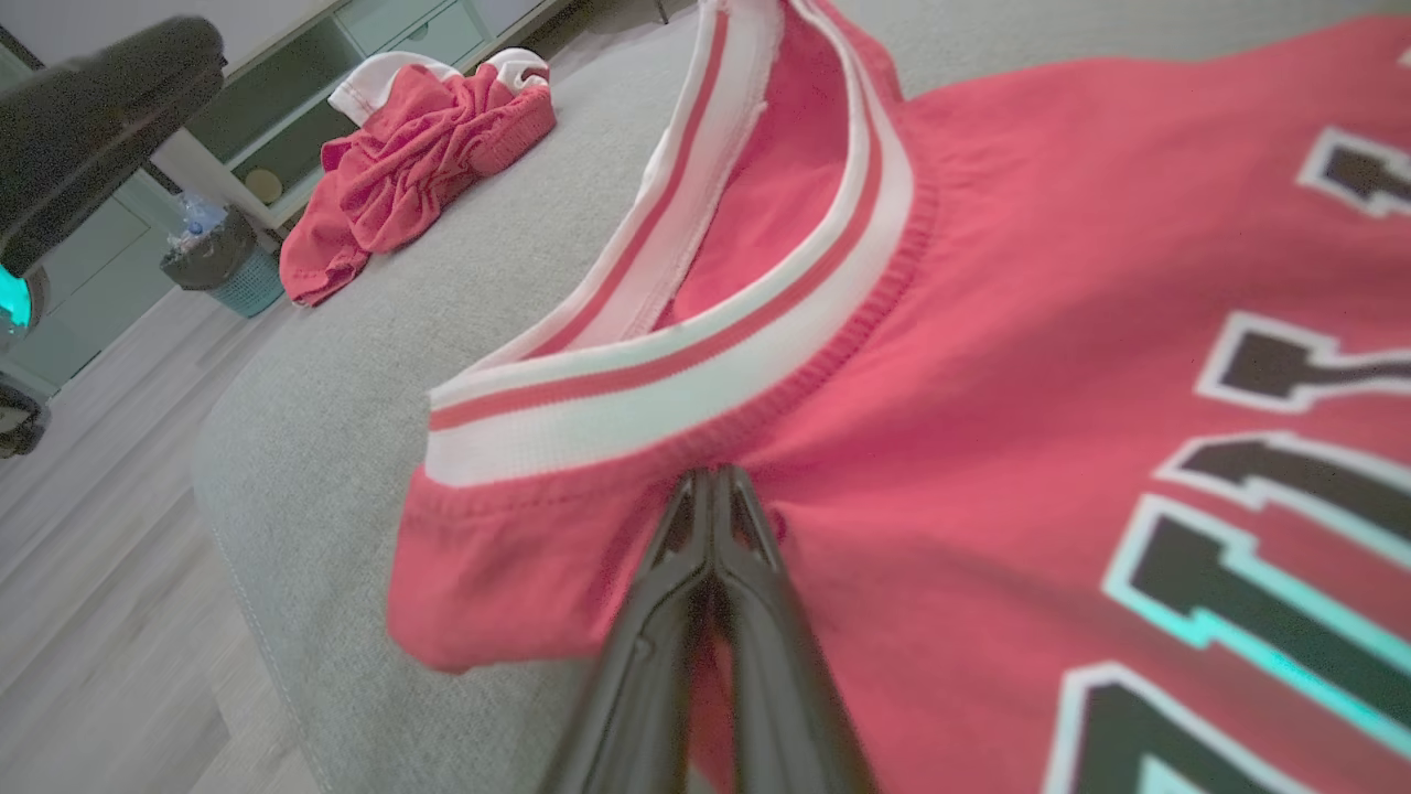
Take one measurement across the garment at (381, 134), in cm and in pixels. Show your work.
Actual size ≈ 10.0 cm
Edge pixels: (342, 83), (440, 209)
Size in pixels = √((440 − 342)² + (209 − 83)²) = 160 px
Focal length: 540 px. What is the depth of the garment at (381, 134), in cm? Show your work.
Distance = focal length × actual size ÷ size in pixels = 540 × 10.0 ÷ 160 = 33.8 cm
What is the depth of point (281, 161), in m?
1.620
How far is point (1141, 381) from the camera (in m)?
0.077
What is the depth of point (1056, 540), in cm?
7.4
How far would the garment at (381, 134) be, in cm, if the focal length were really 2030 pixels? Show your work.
Distance = focal length × actual size ÷ size in pixels = 2030 × 10.0 ÷ 160 = 126.9 cm
